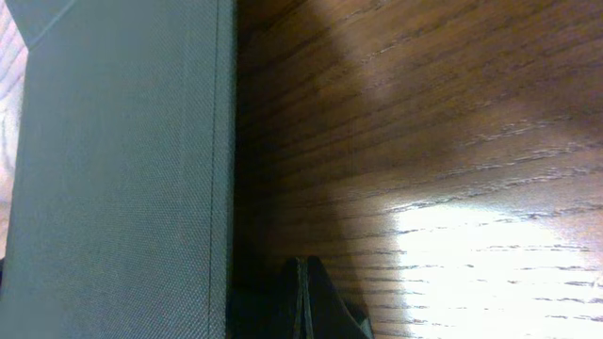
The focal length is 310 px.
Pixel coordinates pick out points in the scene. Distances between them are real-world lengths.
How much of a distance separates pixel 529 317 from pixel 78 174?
18.2cm

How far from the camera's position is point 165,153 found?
104mm

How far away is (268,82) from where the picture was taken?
0.365 feet

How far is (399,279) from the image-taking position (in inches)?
4.40

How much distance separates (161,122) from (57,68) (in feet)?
0.359

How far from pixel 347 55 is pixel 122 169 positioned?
3.68 inches

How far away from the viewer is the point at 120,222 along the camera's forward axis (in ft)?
0.382

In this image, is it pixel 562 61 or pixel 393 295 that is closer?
pixel 562 61

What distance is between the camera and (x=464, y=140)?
0.084m

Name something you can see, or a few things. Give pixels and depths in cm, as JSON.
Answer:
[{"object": "lid wall", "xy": [123, 169], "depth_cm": 11.8}]

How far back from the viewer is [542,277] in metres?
0.086

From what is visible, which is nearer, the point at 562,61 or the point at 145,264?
the point at 562,61

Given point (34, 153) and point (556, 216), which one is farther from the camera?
point (34, 153)

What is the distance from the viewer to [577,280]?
0.081 m

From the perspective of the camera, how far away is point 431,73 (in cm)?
8.2

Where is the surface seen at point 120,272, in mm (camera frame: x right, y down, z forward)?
(-67, 39, 113)

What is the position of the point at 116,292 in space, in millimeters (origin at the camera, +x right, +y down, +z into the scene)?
(-68, 46, 113)

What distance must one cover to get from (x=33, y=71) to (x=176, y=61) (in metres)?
0.145
